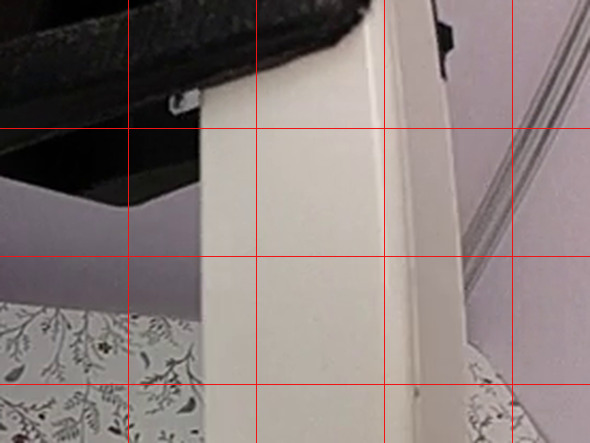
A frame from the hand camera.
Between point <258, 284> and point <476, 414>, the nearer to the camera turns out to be point <258, 284>.
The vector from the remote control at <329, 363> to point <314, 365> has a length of 2 mm.
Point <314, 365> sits 84 mm from the camera.
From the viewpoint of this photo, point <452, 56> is 740 mm away.
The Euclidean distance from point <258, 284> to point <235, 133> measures 19 mm.
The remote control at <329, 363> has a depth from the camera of 83 mm.
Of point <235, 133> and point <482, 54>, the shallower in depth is point <235, 133>.
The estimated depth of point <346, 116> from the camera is 85 mm.
